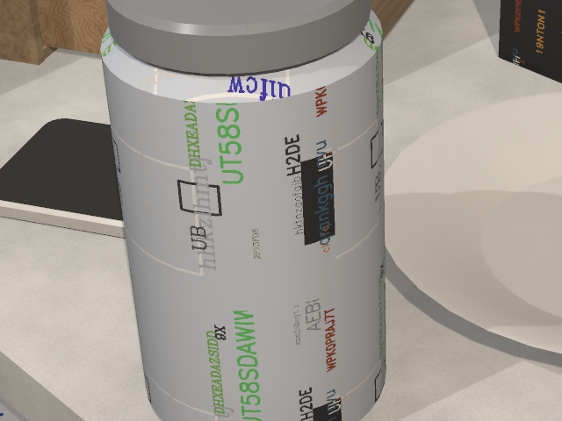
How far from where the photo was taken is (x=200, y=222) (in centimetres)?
38.7

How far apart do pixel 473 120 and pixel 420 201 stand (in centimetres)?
5.9

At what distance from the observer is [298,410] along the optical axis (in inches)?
16.68

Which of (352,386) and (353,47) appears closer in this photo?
(353,47)

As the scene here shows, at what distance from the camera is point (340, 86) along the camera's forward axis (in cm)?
37.3

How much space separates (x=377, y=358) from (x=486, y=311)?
5.0cm

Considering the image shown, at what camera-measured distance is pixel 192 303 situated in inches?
15.92

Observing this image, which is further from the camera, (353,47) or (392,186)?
(392,186)

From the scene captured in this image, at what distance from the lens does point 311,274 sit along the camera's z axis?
398mm

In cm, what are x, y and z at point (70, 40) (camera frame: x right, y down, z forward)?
(-10.3, -8.3, 67.7)

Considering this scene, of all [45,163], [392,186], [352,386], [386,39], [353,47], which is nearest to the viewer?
[353,47]

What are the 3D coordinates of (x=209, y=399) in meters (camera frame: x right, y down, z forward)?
(-0.022, 0.058, 0.423)

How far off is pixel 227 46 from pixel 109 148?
9.51 inches

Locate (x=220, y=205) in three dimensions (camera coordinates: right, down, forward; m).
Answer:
(-0.017, -0.001, 0.382)

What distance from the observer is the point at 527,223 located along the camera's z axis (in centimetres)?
53.5

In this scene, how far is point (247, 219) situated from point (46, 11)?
0.324m

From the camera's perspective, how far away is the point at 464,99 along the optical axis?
0.629m

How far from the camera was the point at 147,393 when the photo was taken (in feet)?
1.535

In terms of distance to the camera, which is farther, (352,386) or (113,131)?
(352,386)

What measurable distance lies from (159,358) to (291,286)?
0.187 ft

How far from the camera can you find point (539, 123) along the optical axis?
1.891ft

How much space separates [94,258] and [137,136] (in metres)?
0.162

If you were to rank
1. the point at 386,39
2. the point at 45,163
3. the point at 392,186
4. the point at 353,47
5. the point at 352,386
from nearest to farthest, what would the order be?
the point at 353,47 < the point at 352,386 < the point at 392,186 < the point at 45,163 < the point at 386,39
